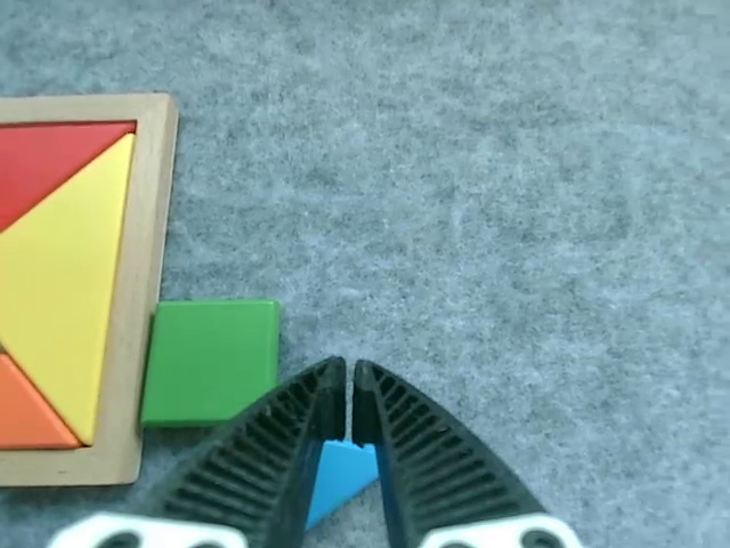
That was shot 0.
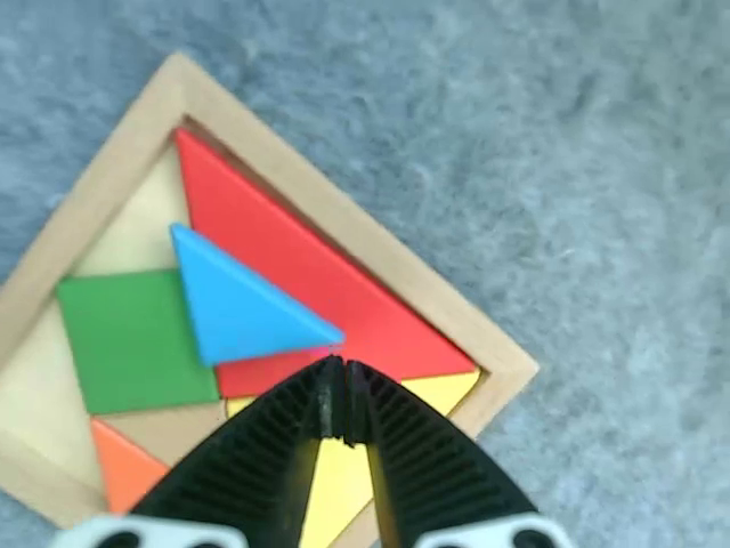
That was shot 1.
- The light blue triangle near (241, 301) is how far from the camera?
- 12 cm.
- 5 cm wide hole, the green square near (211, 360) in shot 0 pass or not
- Yes.
